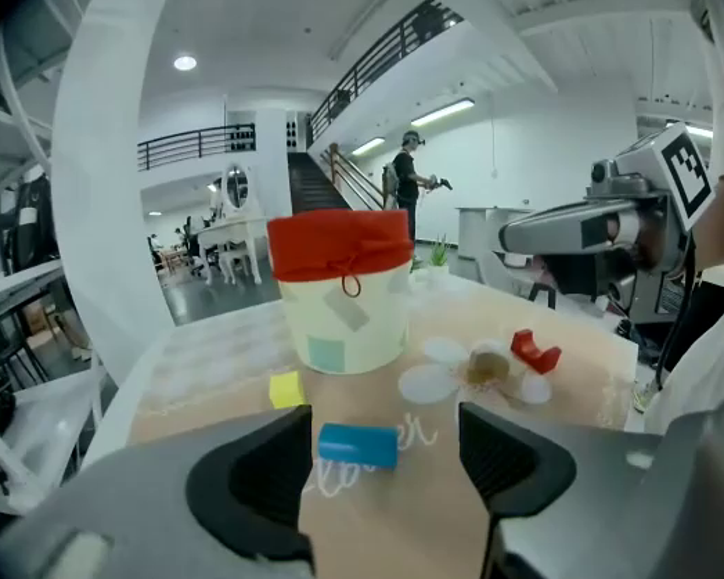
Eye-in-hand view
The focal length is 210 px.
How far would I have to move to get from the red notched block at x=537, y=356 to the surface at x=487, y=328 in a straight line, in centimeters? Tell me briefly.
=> Best guess: 10.6 cm.
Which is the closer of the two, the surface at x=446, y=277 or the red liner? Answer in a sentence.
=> That's the red liner.
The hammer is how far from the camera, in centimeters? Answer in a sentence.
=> This photo doesn't show any hammer.
